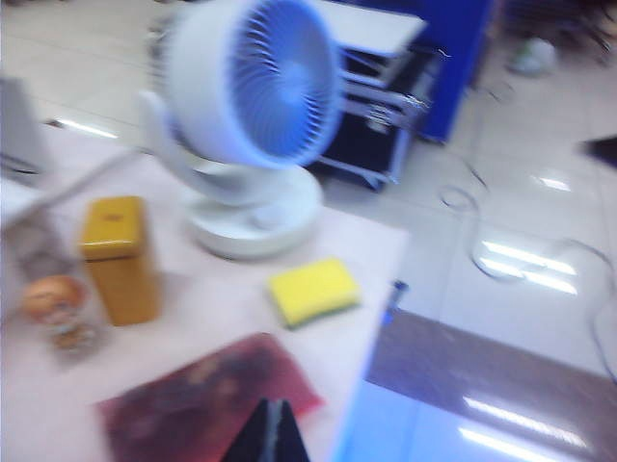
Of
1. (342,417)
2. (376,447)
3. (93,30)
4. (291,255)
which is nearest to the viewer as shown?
(342,417)

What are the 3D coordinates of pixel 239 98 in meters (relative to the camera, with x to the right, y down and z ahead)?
(-0.079, -0.137, 0.449)

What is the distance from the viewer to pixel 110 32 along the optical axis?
10.961 feet

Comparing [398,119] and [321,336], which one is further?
[398,119]

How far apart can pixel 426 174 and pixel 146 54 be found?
7.127ft

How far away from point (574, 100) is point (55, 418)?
3.351 metres

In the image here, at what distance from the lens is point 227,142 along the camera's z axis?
0.479m

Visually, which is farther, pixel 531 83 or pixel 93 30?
pixel 93 30

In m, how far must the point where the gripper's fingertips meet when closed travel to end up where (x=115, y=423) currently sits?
0.399

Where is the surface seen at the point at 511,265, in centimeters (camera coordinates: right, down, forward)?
(76.7, 13.0, 173.3)

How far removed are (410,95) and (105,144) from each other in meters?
1.218

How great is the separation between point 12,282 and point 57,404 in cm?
16.2

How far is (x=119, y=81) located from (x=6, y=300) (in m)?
2.596

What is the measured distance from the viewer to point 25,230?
51.9 centimetres

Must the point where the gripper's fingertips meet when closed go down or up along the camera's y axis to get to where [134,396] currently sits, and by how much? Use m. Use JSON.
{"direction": "down", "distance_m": 0.124}

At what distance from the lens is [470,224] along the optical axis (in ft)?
6.253

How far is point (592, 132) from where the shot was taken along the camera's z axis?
260.6cm

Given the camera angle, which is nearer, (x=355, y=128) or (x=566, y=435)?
(x=566, y=435)

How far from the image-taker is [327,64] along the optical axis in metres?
0.521

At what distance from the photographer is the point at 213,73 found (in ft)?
1.425

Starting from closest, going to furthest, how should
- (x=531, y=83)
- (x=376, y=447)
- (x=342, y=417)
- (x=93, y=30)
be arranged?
(x=342, y=417) → (x=376, y=447) → (x=531, y=83) → (x=93, y=30)

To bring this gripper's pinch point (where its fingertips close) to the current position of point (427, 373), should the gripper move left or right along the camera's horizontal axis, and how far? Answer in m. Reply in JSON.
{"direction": "right", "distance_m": 0.350}

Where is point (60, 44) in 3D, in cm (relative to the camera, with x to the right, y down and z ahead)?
(-181.6, -133.0, 310.6)

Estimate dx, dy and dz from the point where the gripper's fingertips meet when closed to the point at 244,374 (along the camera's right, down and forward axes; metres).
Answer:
(-0.067, 0.112, 0.366)

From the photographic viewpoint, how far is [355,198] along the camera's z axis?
1.997 meters

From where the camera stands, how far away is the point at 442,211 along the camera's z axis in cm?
196.5

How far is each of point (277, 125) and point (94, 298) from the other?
1.044ft
